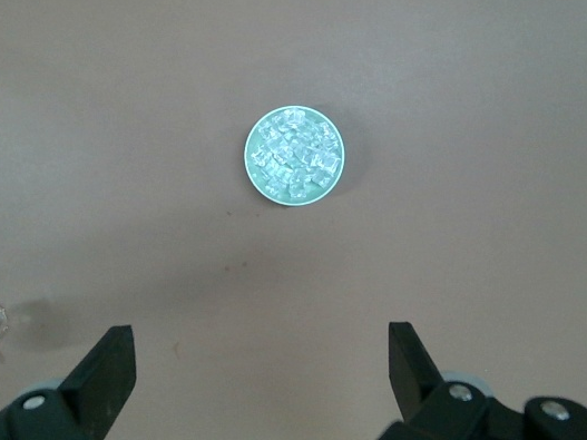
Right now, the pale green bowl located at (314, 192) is 43cm from the gripper tips.
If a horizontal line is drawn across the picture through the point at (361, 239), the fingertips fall below it.
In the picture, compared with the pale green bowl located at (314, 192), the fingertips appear lower.
